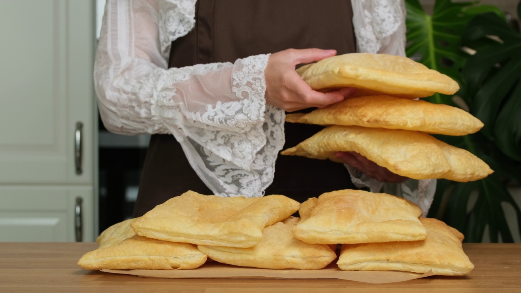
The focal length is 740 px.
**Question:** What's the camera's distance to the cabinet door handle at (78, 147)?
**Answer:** 228.1 centimetres

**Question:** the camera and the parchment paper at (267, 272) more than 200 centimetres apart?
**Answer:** no

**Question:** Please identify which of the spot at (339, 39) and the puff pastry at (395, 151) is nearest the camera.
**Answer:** the puff pastry at (395, 151)

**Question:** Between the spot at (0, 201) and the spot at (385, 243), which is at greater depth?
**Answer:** the spot at (0, 201)

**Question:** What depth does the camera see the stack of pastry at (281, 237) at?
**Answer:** 99.1 centimetres

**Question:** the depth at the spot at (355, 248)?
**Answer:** 96.5 centimetres

